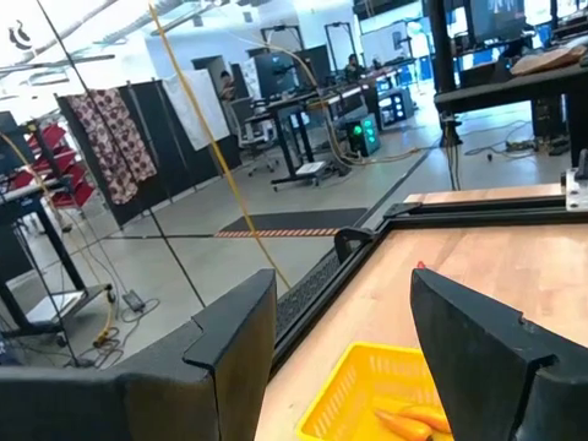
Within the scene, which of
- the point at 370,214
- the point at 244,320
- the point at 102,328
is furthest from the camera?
the point at 370,214

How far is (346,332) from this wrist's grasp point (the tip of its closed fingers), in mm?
402

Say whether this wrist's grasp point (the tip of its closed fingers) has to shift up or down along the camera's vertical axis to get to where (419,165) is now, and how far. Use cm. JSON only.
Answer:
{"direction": "up", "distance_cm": 56.6}

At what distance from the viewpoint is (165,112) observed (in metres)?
5.33

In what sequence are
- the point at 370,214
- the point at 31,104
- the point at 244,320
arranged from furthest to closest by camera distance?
the point at 31,104 > the point at 370,214 > the point at 244,320

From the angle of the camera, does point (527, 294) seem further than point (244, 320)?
Yes

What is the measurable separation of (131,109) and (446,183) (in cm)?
389.1

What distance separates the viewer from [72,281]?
9.729 ft

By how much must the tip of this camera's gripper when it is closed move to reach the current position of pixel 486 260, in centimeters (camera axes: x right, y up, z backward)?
(25.6, -3.6, -43.4)

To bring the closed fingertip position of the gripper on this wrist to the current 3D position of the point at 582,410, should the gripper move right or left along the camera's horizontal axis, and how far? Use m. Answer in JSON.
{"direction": "right", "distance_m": 0.022}

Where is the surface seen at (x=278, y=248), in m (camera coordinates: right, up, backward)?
(-0.114, -0.210, -3.029)

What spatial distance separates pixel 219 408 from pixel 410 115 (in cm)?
580.6

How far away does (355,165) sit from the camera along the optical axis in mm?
4590

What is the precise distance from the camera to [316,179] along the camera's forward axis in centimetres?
445.0

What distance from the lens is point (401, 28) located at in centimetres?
487.7

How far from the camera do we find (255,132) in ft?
17.47

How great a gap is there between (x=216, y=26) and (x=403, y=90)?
2.58 meters

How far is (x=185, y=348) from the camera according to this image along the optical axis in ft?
0.21

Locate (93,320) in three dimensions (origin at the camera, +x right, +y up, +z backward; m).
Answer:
(-1.391, -0.695, -2.793)

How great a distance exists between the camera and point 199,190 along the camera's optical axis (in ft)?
18.68

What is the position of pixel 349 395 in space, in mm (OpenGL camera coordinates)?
(50, -156, -350)

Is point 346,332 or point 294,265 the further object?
point 294,265

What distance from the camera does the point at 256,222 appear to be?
12.335 feet

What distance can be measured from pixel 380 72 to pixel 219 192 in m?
2.54

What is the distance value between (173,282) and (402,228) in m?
2.60

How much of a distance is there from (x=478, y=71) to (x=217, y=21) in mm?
4780

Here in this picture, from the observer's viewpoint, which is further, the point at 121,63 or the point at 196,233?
the point at 121,63
